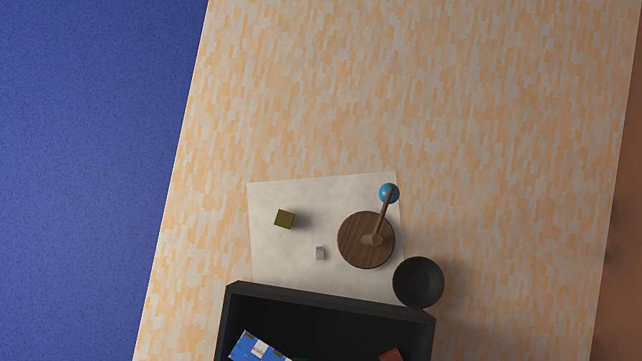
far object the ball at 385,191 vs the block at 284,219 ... the block
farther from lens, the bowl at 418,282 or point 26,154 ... point 26,154
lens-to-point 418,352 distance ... 127 cm
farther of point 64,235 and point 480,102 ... point 64,235
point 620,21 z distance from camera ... 142 cm
